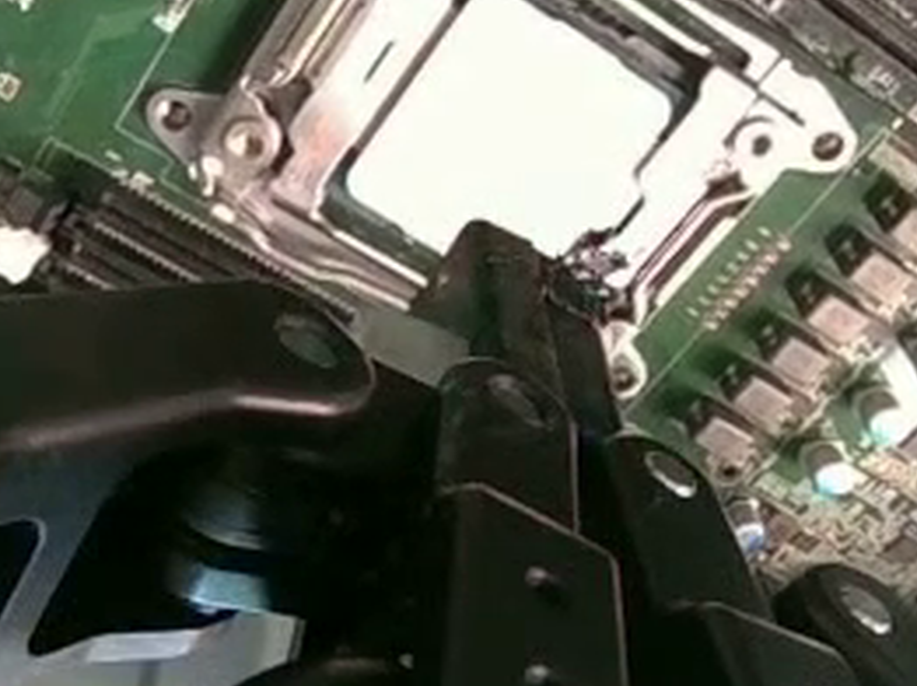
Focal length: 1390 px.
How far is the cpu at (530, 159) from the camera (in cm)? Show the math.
Physical size ≈ 4.2 cm
Edges: (415, 78), (615, 219)
Size in pixels = √((615 − 415)² + (219 − 78)²) = 245 px
Distance = focal length × physical size / size in pixels = 1390 × 4.2 / 245 = 23.8 cm
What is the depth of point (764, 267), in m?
0.246
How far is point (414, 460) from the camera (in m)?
0.116
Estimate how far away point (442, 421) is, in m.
0.117
